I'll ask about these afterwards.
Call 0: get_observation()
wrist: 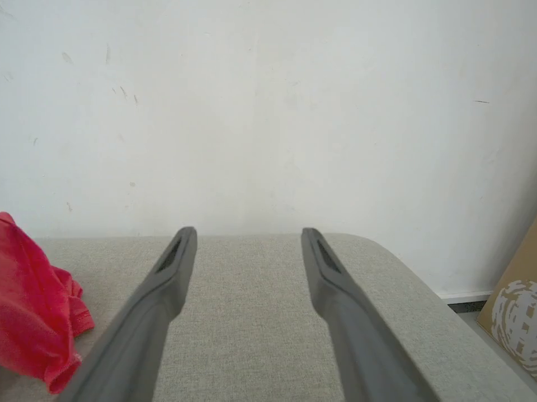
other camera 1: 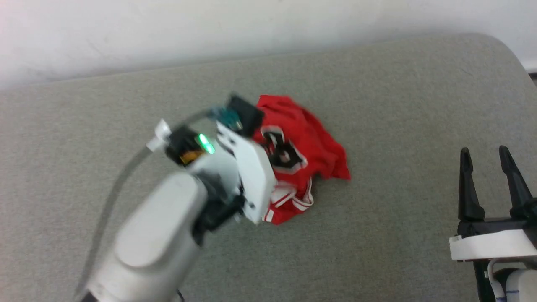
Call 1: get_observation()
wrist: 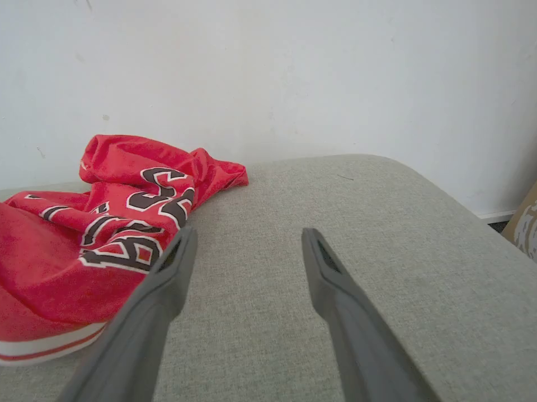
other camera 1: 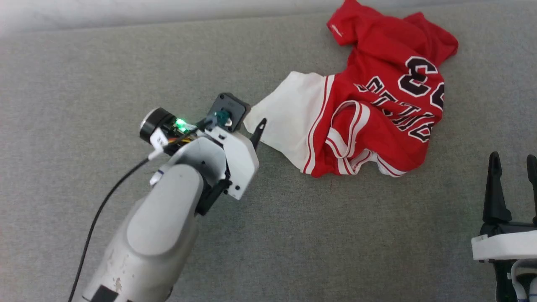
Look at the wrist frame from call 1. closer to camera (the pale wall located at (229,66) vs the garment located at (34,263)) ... The garment
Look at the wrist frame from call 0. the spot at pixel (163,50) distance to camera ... 421 mm
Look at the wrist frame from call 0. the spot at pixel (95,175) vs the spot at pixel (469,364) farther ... The spot at pixel (95,175)
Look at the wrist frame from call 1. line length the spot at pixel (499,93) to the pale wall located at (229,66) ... 522 mm
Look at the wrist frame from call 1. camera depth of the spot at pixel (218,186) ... 302 mm
